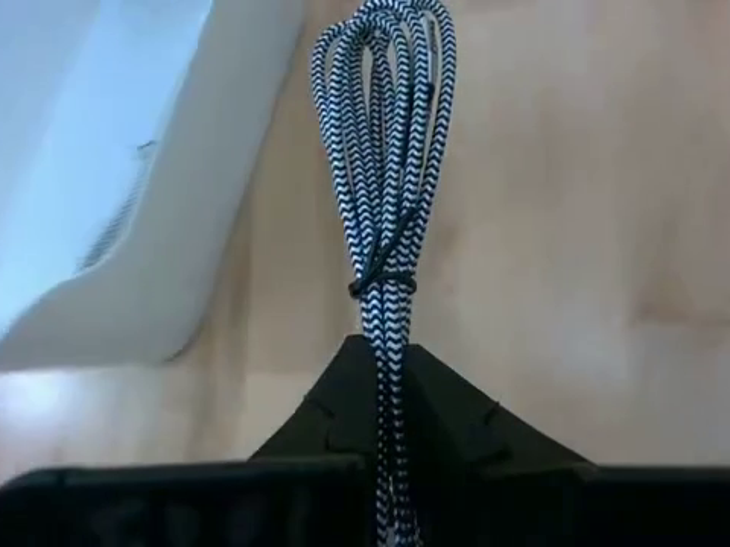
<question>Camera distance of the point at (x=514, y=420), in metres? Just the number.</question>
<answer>0.071</answer>
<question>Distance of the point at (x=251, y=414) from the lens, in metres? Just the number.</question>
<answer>0.175</answer>
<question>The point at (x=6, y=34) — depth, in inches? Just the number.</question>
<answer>8.3</answer>
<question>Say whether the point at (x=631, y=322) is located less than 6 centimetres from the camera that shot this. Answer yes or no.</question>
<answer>no</answer>
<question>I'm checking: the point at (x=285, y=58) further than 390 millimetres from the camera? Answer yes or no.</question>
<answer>no</answer>
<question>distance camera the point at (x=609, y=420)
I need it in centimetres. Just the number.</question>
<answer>14.4</answer>
